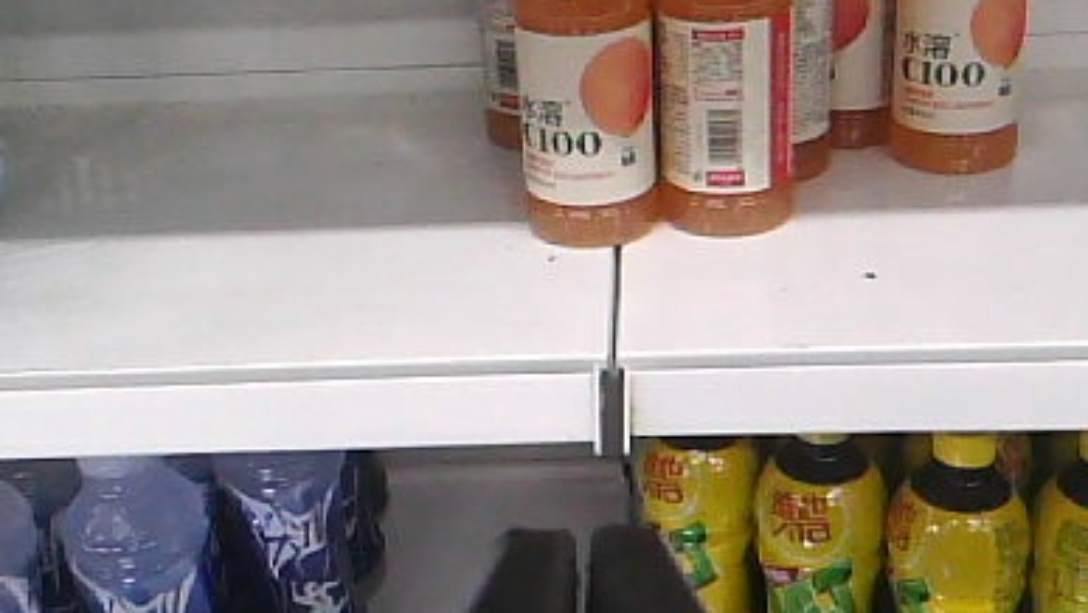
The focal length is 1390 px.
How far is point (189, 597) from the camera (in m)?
0.721
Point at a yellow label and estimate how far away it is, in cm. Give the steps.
Position in the image: (819, 530)
Edges: (768, 601), (870, 601)
Span in pixels = 870 − 768 = 102 px
True span ≈ 5.2 cm
Distance = focal length × true span / span in pixels = 1390 × 5.2 / 102 = 70.9 cm
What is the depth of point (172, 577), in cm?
70.9
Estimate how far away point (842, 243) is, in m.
0.642
